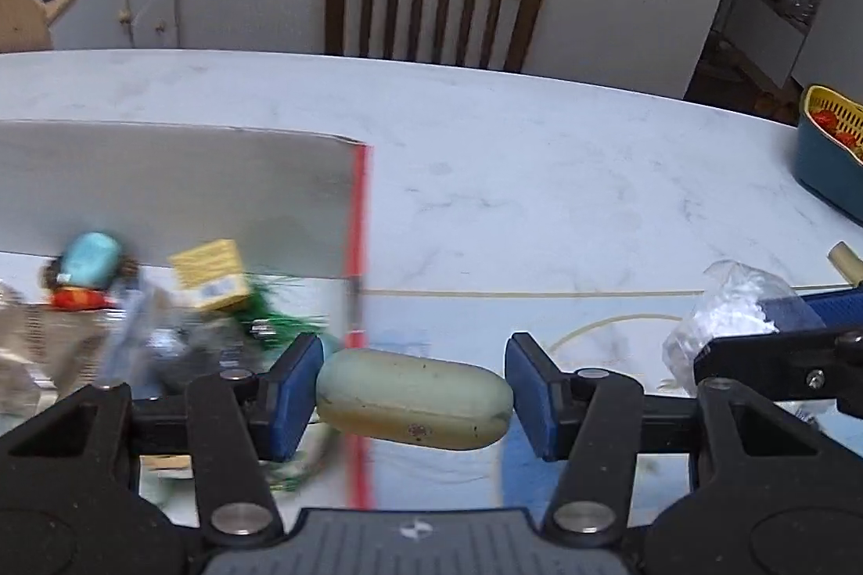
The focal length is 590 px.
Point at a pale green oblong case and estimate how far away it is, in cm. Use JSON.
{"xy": [415, 399], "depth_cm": 13.8}
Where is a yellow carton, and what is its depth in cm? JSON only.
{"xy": [210, 284], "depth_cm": 27.2}
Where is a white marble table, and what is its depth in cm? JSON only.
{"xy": [577, 186], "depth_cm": 48.4}
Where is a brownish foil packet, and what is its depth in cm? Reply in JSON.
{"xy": [22, 350], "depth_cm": 22.9}
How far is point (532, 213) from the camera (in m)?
0.450
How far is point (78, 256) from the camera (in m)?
0.315
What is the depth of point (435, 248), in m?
0.408
